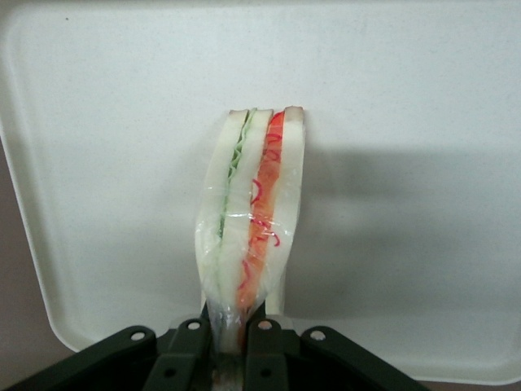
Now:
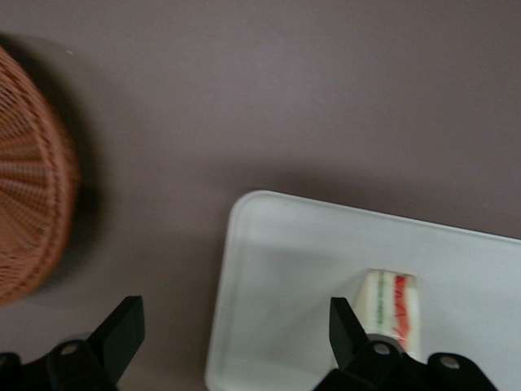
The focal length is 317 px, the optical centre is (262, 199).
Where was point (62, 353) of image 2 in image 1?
on the gripper
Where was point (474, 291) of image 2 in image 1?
[397, 107]
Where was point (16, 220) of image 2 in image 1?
out of view
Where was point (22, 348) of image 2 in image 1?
out of view
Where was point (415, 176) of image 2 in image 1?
out of view
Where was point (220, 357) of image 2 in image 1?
[61, 295]
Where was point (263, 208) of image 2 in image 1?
[27, 37]
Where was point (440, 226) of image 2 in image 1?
out of view
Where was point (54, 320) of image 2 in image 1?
out of view
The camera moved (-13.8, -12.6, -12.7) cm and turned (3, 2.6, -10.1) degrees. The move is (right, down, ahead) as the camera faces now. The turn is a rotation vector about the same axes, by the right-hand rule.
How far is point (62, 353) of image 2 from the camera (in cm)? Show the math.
Same point in image 1: it moves with the camera, so can't triangulate
Estimated depth ≈ 10.1 cm
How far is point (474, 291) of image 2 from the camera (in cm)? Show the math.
Same point in image 1: (397, 107)
Lens distortion: small
Corrected for the turn = (397, 107) rotated by (-3, -2.6, 10.1) degrees = (391, 149)
Parallax in y = 149 − 291 = -142 px
Pixels from centre = 149 − 199 = -50 px
Depth = (focal length × move down − pixels from centre × move ahead) / parallax = (317 × (-12.6) − (-50) × (-12.7)) / (-142) = (-3994.2 − 635) / (-142) = -4629.2 / (-142) = 32.6 cm
